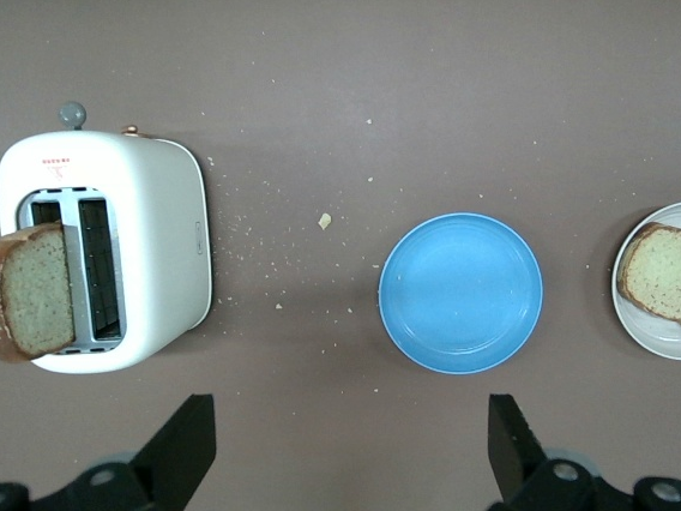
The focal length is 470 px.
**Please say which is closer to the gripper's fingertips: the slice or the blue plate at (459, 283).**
The slice.

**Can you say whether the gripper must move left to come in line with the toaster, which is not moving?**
Yes.

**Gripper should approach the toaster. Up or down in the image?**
Up.

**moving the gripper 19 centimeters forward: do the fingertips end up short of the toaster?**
Yes.

